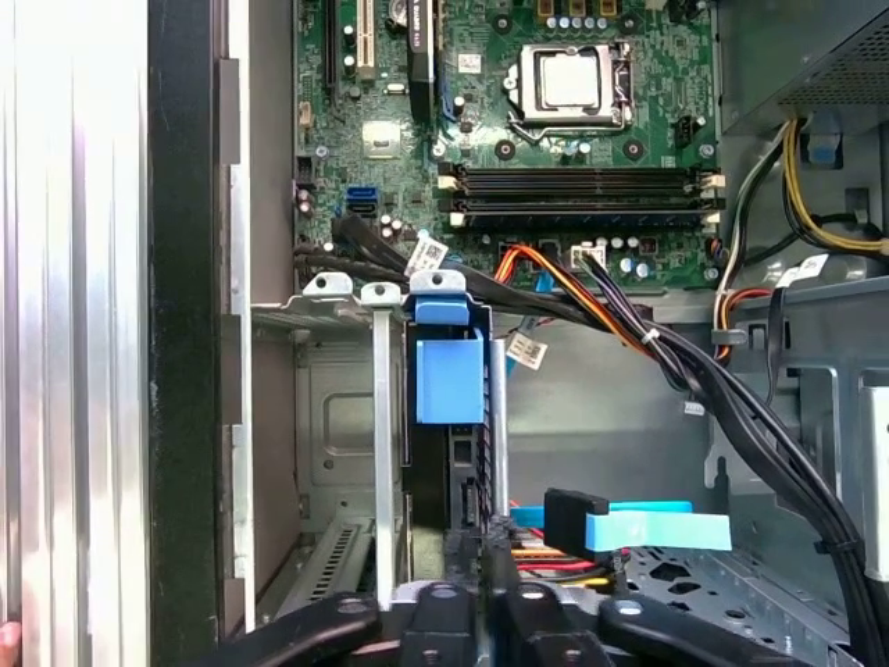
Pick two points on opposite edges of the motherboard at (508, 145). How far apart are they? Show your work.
Actual size ≈ 24.5 cm
Opposite edges: (296, 145), (717, 145)
Size in the image = 717 - 296 = 421 px
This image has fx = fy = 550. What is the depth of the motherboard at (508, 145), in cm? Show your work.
Distance = focal length * actual size / size in the image = 550 * 24.5 / 421 = 32.0 cm
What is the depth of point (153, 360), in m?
0.15
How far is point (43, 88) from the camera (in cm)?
32.5
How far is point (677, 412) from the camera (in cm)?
33.3
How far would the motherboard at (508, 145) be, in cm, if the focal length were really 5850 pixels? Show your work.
Distance = focal length * actual size / size in the image = 5850 * 24.5 / 421 = 340.4 cm
